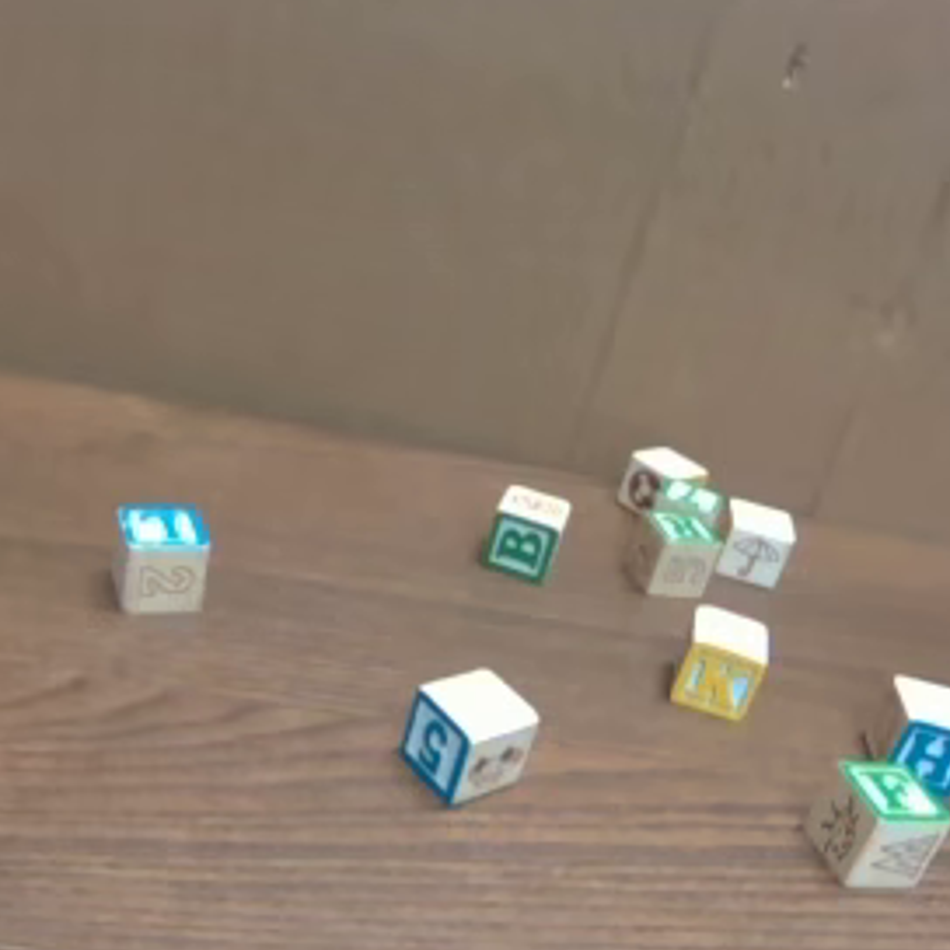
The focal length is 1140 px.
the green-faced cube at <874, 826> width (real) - 1.5 inches.
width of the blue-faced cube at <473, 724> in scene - 1.8 inches.
